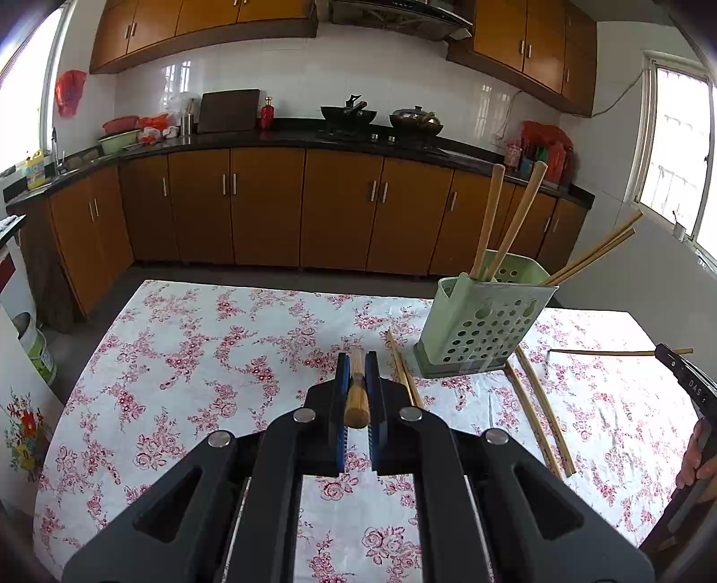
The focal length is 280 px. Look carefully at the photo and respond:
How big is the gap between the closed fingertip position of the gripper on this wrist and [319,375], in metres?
0.174

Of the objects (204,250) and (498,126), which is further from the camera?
(498,126)

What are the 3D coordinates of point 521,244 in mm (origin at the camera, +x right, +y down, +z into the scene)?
(1052, -303, 1535)

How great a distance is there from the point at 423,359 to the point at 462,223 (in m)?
1.319

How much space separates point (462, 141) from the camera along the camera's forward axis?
166.0 cm

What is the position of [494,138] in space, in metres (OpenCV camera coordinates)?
(1.019, -1.134, 1.645)

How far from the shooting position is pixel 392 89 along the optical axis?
4.693 ft

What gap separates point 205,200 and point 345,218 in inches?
29.63

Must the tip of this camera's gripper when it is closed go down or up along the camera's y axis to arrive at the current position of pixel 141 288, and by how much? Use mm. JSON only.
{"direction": "up", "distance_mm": 39}

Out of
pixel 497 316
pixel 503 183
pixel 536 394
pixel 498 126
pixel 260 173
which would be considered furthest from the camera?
pixel 498 126

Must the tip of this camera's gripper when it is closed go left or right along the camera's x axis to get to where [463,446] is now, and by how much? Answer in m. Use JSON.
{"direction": "right", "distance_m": 0.030}

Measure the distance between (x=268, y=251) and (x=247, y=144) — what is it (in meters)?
0.592

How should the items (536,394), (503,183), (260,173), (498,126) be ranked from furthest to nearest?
1. (498,126)
2. (503,183)
3. (260,173)
4. (536,394)

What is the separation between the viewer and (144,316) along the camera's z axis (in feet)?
0.996

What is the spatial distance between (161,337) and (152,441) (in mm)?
146

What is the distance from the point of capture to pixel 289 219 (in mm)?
1352

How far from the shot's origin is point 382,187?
1293 mm

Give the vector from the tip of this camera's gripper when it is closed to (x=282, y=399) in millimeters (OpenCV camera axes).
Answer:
(-75, 74, 127)

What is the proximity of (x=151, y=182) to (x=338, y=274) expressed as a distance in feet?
4.038

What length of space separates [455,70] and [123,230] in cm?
237.4

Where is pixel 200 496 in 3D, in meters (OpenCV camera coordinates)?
(-0.035, 0.045, 0.041)

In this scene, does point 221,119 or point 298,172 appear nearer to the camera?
point 298,172

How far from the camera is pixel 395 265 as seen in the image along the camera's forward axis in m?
1.575

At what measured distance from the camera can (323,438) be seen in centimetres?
7.0

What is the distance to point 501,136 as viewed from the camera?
163.0cm

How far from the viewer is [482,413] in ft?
0.880

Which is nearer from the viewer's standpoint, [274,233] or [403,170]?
[403,170]
